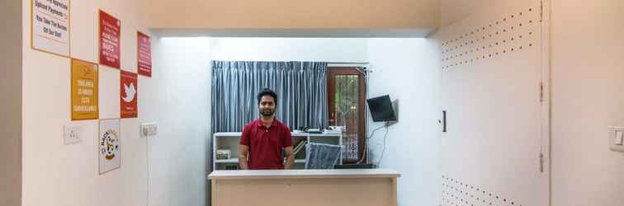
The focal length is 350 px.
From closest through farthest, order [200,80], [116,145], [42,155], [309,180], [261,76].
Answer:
[42,155] < [116,145] < [309,180] < [200,80] < [261,76]

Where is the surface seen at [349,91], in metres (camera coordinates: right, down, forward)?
(0.53, -0.16, 4.84)

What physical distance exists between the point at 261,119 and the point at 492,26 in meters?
2.11

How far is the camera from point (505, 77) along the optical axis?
1.70 meters

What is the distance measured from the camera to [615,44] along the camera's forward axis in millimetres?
1185

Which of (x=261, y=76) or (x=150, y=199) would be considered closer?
(x=150, y=199)

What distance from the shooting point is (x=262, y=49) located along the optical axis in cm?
468

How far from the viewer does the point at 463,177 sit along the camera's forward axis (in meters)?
2.08

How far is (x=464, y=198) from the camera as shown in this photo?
2.08 meters

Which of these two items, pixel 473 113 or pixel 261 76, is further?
pixel 261 76

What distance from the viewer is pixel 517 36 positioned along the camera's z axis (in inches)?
63.9

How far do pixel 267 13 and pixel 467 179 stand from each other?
1639mm

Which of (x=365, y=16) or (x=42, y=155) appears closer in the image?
(x=42, y=155)

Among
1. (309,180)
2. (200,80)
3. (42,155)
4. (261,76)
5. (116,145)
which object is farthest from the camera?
(261,76)

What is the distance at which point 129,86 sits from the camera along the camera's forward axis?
6.73 ft

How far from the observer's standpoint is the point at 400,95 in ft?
11.1

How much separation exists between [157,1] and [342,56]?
112 inches

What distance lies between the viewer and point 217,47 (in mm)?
4609

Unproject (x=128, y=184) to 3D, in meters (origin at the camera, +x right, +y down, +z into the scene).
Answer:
(-1.10, 0.49, 2.07)

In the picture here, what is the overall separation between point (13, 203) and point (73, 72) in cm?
56

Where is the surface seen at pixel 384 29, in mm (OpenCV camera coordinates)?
(493, -505, 2359)

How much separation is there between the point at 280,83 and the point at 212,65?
91 centimetres

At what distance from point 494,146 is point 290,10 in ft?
4.89
